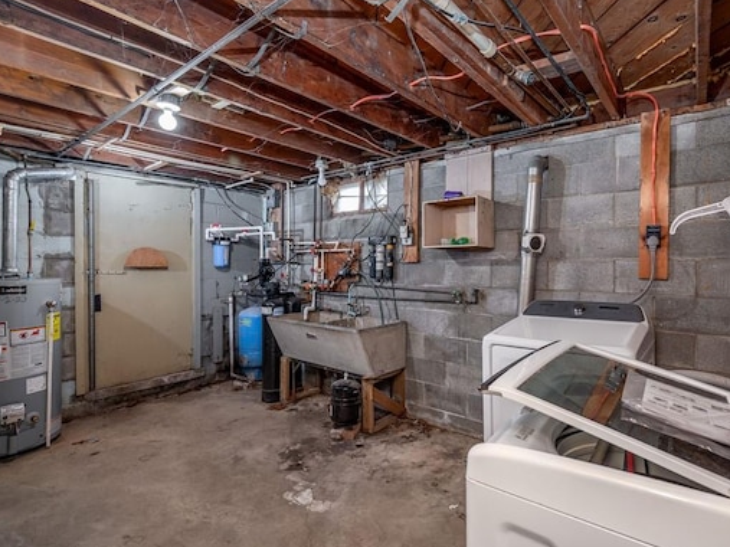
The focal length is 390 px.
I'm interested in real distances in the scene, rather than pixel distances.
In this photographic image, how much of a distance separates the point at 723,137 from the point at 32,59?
3.64 m

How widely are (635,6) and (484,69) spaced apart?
65 cm

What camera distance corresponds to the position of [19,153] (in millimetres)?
3541

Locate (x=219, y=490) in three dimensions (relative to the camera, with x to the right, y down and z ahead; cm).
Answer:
(-87, 133, 253)

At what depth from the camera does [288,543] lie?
2.03 meters

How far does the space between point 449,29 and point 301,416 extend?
3.20 meters

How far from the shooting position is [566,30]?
56.3 inches

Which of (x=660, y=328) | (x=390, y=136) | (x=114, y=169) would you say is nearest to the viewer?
(x=660, y=328)

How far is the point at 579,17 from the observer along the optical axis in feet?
4.86

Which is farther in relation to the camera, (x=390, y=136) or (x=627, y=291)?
(x=390, y=136)

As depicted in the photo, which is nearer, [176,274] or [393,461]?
[393,461]

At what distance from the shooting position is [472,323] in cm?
305

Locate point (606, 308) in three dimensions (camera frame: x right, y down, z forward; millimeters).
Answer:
(1354, 197, 2070)

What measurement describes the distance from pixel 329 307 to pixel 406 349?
1.10 metres

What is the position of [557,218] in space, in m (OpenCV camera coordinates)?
(1.35, -0.38, 2.60)

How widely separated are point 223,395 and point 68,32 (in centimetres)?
343

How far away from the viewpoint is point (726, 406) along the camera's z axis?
1.00m

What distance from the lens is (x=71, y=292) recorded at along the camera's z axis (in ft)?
12.7

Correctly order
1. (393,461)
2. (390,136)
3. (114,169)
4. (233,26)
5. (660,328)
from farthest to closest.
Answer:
(114,169) > (390,136) > (393,461) > (660,328) > (233,26)

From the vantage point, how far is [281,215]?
473 centimetres

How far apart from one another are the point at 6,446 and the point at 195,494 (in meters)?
1.59

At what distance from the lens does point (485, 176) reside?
2937mm
